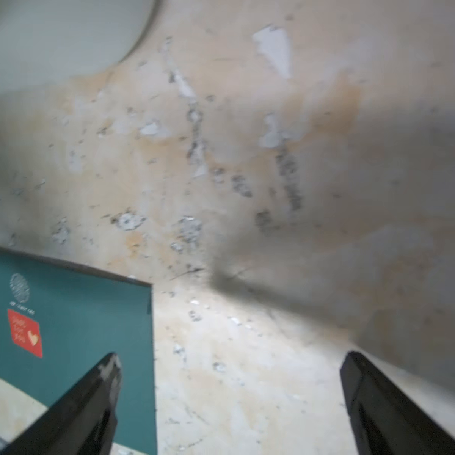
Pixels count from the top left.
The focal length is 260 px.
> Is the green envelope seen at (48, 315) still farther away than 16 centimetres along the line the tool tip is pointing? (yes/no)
No
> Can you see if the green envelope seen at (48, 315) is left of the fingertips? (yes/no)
Yes
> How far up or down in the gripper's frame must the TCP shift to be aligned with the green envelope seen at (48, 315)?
Down 4.3 centimetres
